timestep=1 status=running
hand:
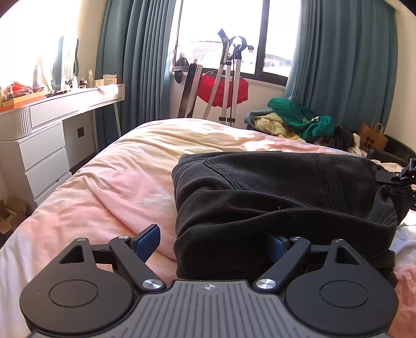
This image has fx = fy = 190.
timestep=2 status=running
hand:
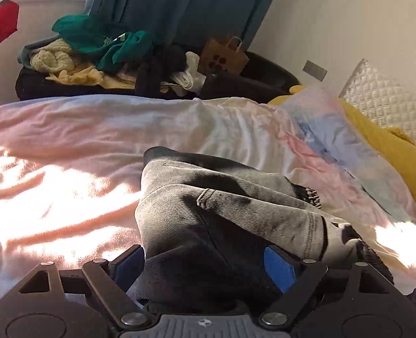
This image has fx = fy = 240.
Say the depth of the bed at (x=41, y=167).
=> 29.1 cm
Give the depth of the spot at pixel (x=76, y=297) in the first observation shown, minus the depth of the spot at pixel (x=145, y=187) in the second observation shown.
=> -20.9 cm
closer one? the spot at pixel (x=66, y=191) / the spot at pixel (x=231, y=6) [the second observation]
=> The spot at pixel (x=66, y=191)
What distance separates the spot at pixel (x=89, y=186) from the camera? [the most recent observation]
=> 30.4 cm
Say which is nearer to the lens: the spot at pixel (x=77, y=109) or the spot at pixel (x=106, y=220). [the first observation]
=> The spot at pixel (x=106, y=220)
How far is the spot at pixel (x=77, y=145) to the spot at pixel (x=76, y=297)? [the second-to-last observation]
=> 199.3 cm
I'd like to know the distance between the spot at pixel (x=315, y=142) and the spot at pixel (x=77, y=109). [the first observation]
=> 175.4 cm
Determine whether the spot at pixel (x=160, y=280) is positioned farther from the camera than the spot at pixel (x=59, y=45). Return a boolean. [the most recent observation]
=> False
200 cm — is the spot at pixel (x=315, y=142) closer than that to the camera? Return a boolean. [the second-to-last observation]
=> True
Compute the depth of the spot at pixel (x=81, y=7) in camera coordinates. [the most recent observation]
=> 107.3 cm
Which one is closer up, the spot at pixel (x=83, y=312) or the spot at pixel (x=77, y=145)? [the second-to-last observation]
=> The spot at pixel (x=83, y=312)
